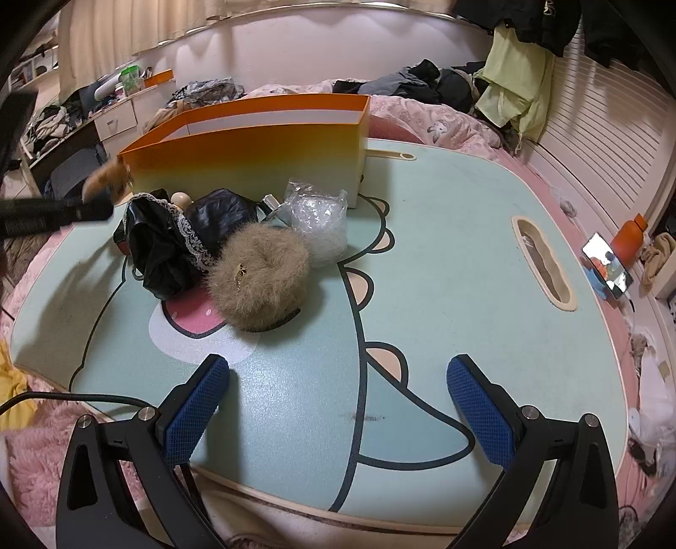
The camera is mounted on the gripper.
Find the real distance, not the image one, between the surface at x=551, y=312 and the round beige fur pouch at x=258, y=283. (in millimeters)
176

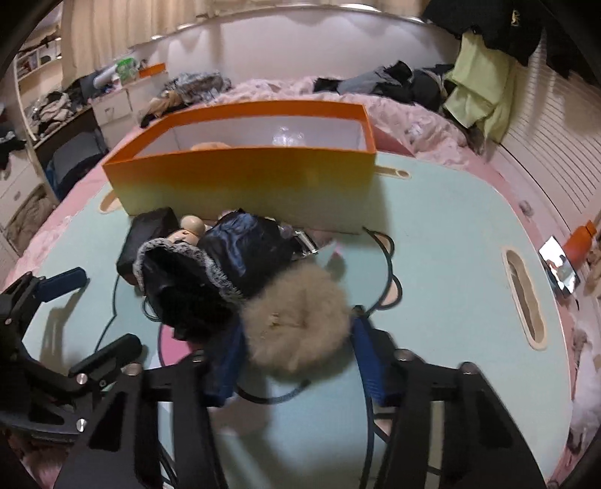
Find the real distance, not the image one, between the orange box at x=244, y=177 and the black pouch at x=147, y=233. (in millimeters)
79

